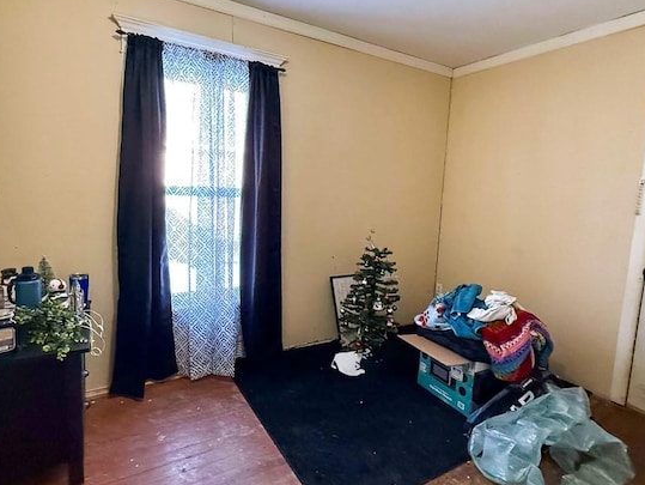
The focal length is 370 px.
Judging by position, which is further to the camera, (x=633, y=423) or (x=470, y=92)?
(x=470, y=92)

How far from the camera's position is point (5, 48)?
1.92 meters

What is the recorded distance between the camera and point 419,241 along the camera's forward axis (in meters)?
3.65

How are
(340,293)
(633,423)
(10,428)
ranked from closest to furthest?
(10,428), (633,423), (340,293)

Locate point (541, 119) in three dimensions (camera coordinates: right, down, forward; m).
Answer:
(1.72, -0.97, 2.84)

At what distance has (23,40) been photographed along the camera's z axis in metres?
1.96

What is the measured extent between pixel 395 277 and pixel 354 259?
1.65 feet

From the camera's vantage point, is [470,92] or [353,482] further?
[470,92]

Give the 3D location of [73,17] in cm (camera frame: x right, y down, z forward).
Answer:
(-138, -125, 204)

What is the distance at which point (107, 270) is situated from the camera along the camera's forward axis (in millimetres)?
2308

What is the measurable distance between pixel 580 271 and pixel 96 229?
3.28 meters

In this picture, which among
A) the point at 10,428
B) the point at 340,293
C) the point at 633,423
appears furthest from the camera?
the point at 340,293

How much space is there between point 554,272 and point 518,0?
1.90 m

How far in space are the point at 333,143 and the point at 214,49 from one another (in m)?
1.09

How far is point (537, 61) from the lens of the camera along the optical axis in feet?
9.30

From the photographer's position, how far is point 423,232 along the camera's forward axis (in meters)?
3.66

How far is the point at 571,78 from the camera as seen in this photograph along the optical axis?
8.66 ft

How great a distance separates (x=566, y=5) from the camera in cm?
224

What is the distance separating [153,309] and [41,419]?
85 cm

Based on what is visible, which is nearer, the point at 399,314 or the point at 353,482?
the point at 353,482

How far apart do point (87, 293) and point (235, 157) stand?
1230 millimetres

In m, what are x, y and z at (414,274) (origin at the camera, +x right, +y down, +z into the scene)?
(0.92, 0.32, 3.68)

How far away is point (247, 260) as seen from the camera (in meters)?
2.70
